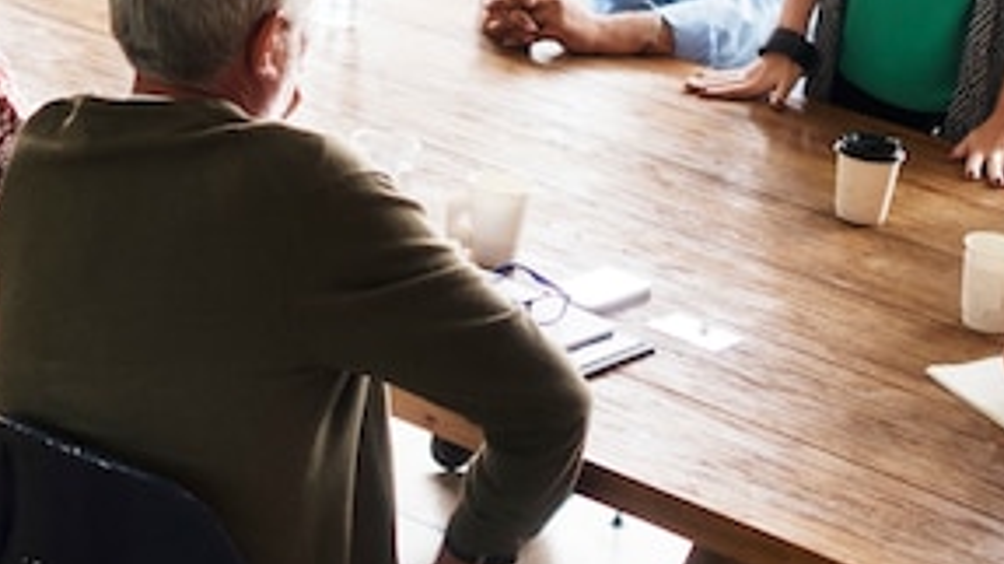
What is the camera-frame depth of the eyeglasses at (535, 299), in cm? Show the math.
Opposite edges: (502, 267), (558, 322)
Real size across the line of sight ≈ 8.4 cm
Apparent size = sqrt((558 - 502)^2 + (322 - 267)^2) = 78 px
Focal length ≈ 2740 px
Depth = focal length * real size / apparent size = 2740 * 8.4 / 78 = 295.1 cm
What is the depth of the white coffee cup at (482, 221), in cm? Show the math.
Opposite edges: (487, 173), (487, 269)
Real size across the line of sight ≈ 10.3 cm
Apparent size = 269 - 173 = 96 px
Depth = focal length * real size / apparent size = 2740 * 10.3 / 96 = 294.0 cm
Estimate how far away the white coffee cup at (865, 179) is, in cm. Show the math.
Opposite edges: (869, 131), (869, 228)
Real size across the line of sight ≈ 11.4 cm
Apparent size = 228 - 131 = 97 px
Depth = focal length * real size / apparent size = 2740 * 11.4 / 97 = 322.0 cm
